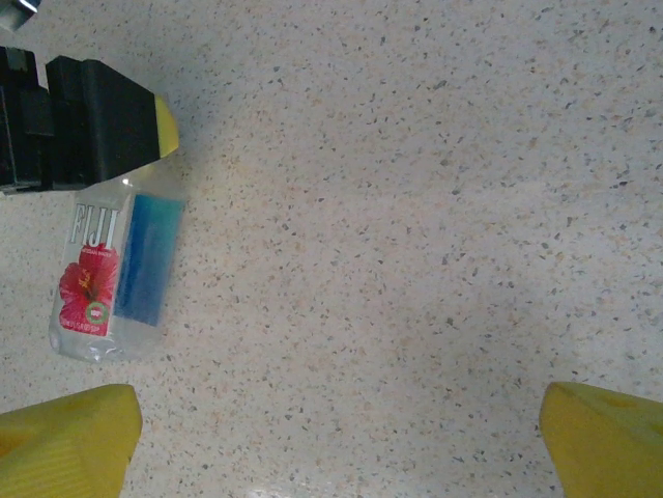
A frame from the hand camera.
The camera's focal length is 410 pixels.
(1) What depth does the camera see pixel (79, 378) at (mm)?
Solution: Looks like 309 mm.
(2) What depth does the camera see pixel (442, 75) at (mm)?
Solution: Looks like 223 mm.
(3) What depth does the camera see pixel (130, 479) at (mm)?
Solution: Looks like 281 mm.
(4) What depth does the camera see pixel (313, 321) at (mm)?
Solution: Looks like 239 mm.
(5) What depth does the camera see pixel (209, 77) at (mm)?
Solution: Looks like 287 mm.
